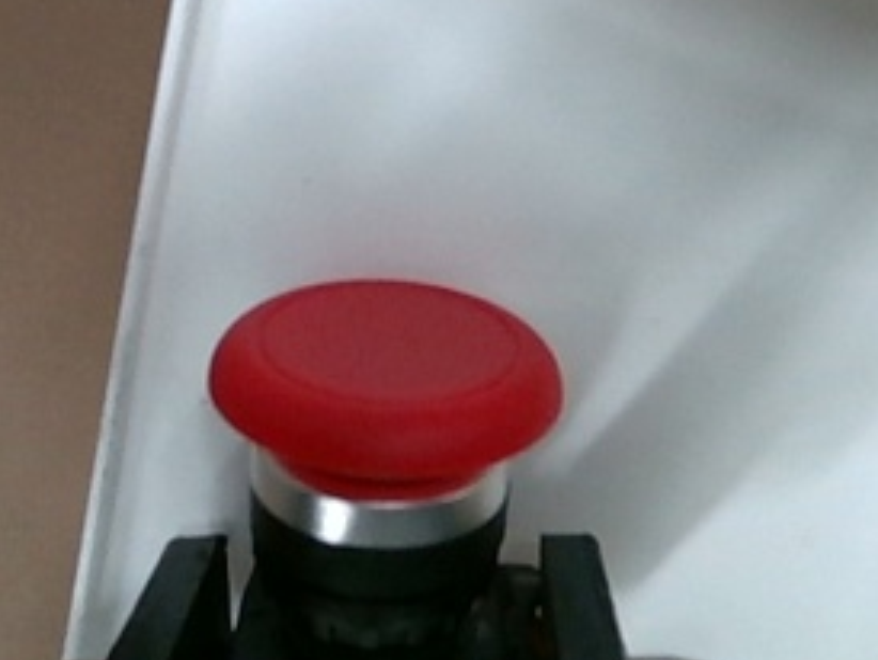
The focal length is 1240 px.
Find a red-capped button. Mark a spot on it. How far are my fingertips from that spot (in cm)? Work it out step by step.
Where the fingertips would meet: at (381, 600), depth ≈ 16.4 cm
Red-capped button: at (386, 392), depth ≈ 13.2 cm
Forward = object depth − fingertip depth = 13.2 − 16.4 = -3.2 cm
Right of the fingertips ≈ 0.3 cm
Down from the fingertips ≈ -3.4 cm
Distance = √(forward² + right² + down²) = √((-3.2)² + 0.3² + (-3.4)²) = 4.7 cm
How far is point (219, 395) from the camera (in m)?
0.137
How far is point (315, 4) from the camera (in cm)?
14.2
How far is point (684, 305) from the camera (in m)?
0.153
